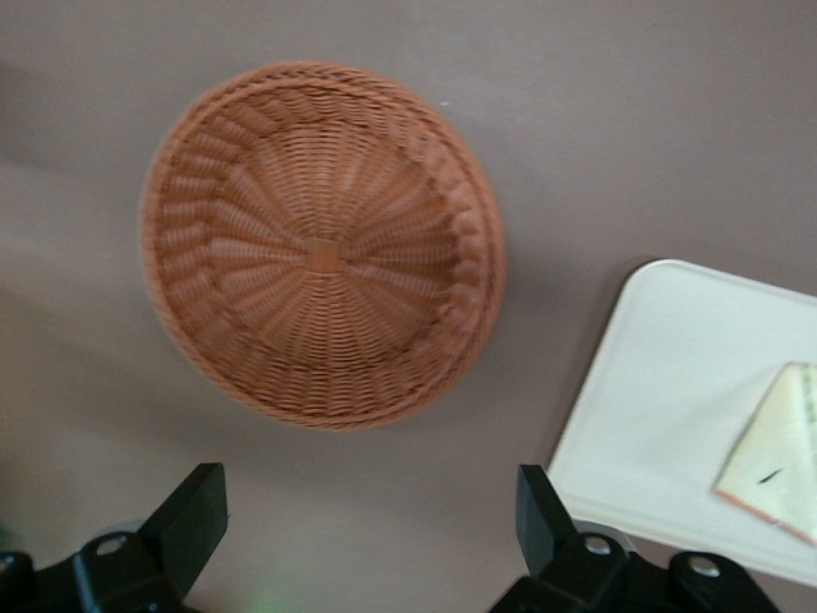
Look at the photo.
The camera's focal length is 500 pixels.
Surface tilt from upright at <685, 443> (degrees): 90 degrees
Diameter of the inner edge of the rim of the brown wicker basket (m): 0.273 m
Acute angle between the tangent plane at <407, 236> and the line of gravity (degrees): 87 degrees
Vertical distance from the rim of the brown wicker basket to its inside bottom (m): 0.048 m
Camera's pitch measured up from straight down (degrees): 18 degrees
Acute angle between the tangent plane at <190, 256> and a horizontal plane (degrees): 57 degrees
